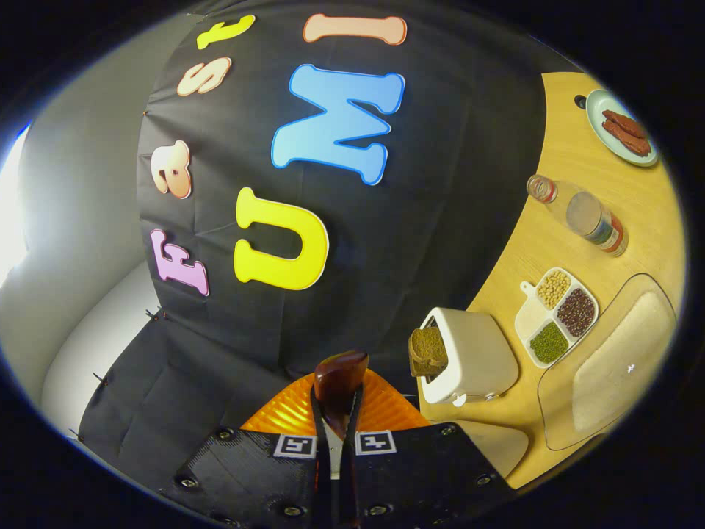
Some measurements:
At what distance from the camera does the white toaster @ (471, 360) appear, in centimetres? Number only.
33.7
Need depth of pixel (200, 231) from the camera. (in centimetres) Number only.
67.2
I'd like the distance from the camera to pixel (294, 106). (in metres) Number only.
0.459
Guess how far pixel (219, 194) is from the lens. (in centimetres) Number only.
60.4
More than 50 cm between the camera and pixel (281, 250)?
Yes
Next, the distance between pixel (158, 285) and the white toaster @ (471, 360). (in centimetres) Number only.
117.5
